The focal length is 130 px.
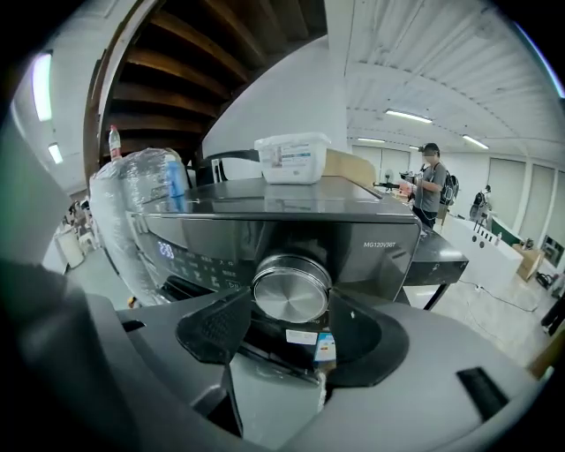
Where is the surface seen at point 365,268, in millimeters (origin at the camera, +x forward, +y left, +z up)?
(92, -60, -34)

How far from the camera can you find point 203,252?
0.120m

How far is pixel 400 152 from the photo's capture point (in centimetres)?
443.0

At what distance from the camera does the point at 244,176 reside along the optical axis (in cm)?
107.5

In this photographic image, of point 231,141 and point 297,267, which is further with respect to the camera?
point 231,141

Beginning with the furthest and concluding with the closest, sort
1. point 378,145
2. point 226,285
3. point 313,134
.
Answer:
point 378,145 → point 313,134 → point 226,285

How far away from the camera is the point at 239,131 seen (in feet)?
4.318

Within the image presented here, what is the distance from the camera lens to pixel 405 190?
4.499 metres

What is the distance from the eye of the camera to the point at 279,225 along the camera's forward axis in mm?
95

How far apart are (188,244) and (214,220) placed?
0.043 metres

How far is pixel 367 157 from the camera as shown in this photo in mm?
4989

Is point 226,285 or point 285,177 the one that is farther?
point 285,177

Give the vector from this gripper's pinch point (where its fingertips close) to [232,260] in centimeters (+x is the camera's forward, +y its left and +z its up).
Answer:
(0.8, 4.3, 2.0)

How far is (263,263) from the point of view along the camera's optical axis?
100 mm

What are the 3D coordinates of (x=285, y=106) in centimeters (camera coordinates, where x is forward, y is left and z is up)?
(114.8, 2.3, 126.7)

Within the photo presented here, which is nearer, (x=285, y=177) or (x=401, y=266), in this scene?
(x=401, y=266)

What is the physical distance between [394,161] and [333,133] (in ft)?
18.569

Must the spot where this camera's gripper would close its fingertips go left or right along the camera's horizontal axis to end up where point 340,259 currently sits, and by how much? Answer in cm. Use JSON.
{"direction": "right", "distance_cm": 4.6}

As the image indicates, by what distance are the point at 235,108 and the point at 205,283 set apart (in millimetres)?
1828

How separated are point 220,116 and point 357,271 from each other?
1.970 m

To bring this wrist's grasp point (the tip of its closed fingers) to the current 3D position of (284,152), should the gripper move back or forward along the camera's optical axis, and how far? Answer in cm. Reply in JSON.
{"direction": "forward", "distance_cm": 14.3}

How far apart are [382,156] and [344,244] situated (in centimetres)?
695.7

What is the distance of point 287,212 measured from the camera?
0.103m

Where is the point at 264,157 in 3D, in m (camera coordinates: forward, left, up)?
(0.280, 0.053, 0.152)

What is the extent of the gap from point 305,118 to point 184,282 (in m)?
1.658

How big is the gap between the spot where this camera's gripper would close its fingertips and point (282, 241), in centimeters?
4.2

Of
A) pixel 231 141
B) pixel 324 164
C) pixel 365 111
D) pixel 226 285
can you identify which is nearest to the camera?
pixel 226 285
